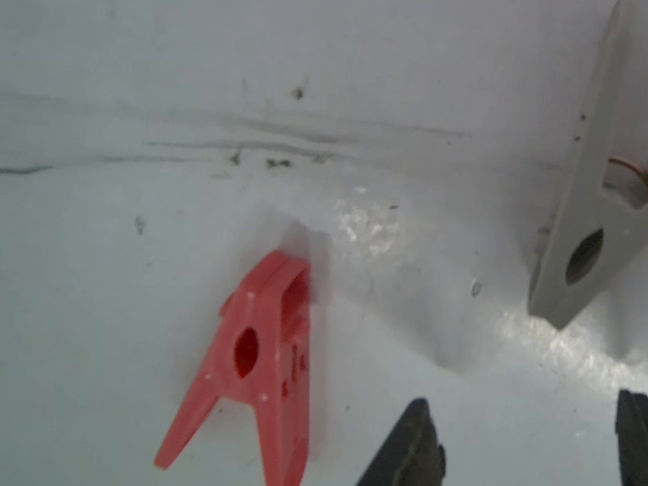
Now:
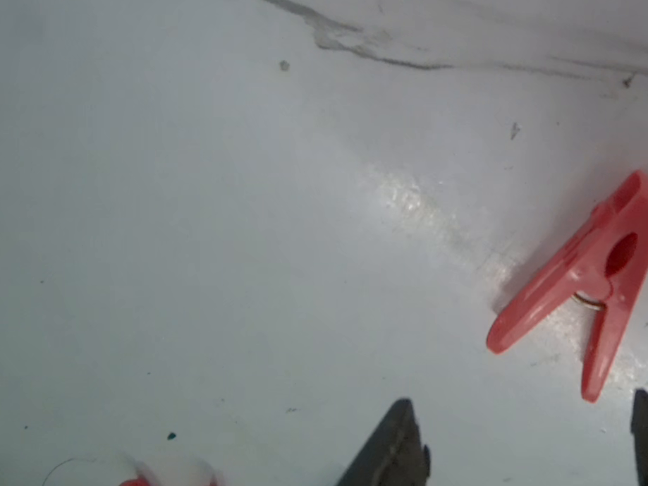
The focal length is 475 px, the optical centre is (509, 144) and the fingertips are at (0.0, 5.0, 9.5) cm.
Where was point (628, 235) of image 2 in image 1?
[245, 331]
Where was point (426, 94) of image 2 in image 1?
[34, 199]
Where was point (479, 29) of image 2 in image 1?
[66, 123]
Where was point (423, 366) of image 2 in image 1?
out of view
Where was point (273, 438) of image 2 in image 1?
out of view
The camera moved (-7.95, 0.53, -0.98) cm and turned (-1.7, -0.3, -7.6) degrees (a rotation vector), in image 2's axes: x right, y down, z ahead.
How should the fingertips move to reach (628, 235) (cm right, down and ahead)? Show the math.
Match in image 1: (245, 331)
Lens distortion: small
Without the rotation = (245, 331) rotated by (1.7, 0.3, 7.6) degrees = (230, 279)
Shift in x = 230 - 628 = -398 px
Pixels from centre = 230 - 509 = -279 px
Depth = (focal length · move right - pixels from centre · move ahead) / shift = (475 · (-7.95) - (-279) · (-0.98)) / (-398) = (-3776.25 - 273.42) / (-398) = -4049.67 / (-398) = 10.2 cm
Right of the camera ≈ 2.6 cm
Down from the camera ≈ 1.8 cm
Offset = (right, down, depth) - fingertips = (2.6, 1.8, 10.2) - (0.0, 5.0, 9.5) = (2.6, -3.2, 0.7) cm
Between the fingers? no
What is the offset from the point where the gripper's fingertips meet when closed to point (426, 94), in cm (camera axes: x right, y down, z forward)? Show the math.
Match in image 1: (34, 199)
Lens distortion: small
Without the rotation = (34, 199) rotated by (1.7, 0.3, 7.6) degrees = (37, 122)
Shift in x = 37 - 426 = -389 px
Pixels from centre = 37 - 509 = -472 px
Depth = (focal length · move right - pixels from centre · move ahead) / shift = (475 · (-7.95) - (-472) · (-0.98)) / (-389) = (-3776.25 - 462.56) / (-389) = -4238.81 / (-389) = 10.9 cm
Right of the camera = (x - centre x) · depth / focal length = (426 - 509) · 10.9 / 475 = -1.9 cm
Down from the camera = (y - centre y) · depth / focal length = (94 - 144) · 10.9 / 475 = -1.1 cm
Offset = (right, down, depth) - fingertips = (-1.9, -1.1, 10.9) - (0.0, 5.0, 9.5) = (-1.9, -6.1, 1.4) cm
Between the fingers? no
